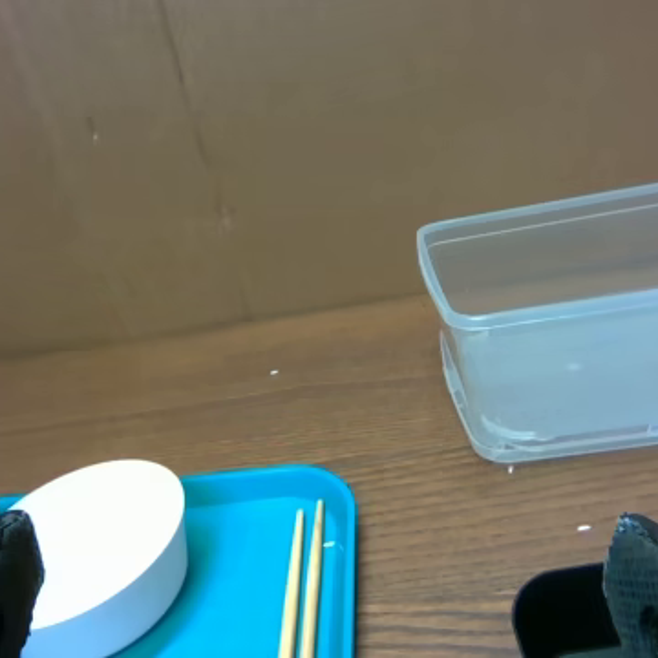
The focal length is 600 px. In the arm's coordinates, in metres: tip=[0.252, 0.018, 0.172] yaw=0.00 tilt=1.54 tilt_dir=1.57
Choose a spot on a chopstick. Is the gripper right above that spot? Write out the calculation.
Chopstick: at (298, 523)
Going straight down, the gripper lands: below the picture
Offset right in the picture ≈ -0.051 m
Offset up in the picture ≈ 0.196 m
Picture right, in the arm's axes = (cos(yaw), sin(yaw)) = (cos(0.00), sin(0.00)) = (1.000, 0.000)
Picture up, in the arm's axes = (-sin(yaw), cos(yaw)) = (0.000, 1.000)
Move = offset right × picture right + offset up × picture up = -0.051 × (1.000, 0.000) + 0.196 × (0.000, 1.000) = (-0.051, 0.196) m
Goal = tip + move = (0.252, 0.018) + (-0.051, 0.196) = (0.201, 0.214) m
Distance to move = √((-0.051)² + 0.196²) = 0.203 m
Lined up (within 0.02 m)? 0.203 ≥ 0.02, so no
